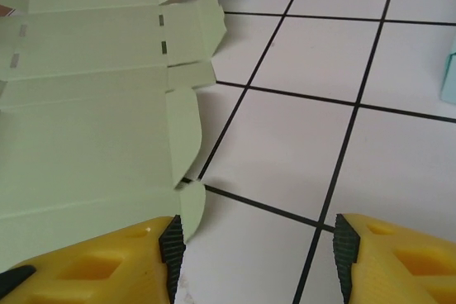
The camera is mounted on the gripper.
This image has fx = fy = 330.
Input: To push the paper box located at column 86, row 117 off the nearer of the photo's left and right edges, which side of it do I poke, right or left?
[a] right
[b] left
Output: a
Input: Scanning sideways across the image, starting from which edge, left or right, would the paper box located at column 86, row 117 turn up sooner?
[a] right
[b] left
Output: b
